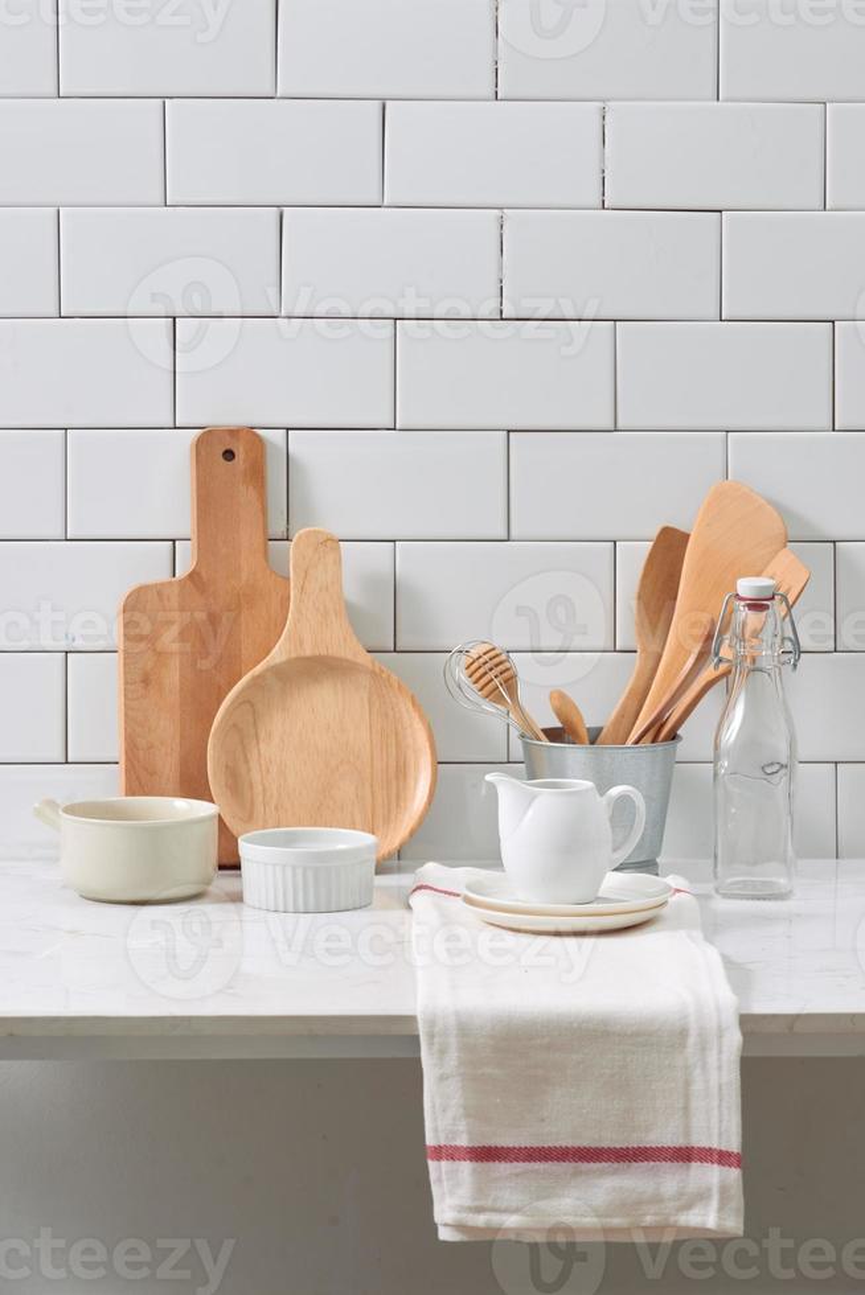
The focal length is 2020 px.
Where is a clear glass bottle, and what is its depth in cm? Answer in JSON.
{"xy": [755, 745], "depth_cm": 140.4}
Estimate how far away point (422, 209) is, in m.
1.498
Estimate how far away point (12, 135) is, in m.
1.495
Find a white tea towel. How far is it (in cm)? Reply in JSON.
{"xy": [577, 1074], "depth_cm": 113.5}
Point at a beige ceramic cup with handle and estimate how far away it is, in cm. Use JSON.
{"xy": [135, 847], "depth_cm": 133.5}
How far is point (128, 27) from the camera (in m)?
1.494
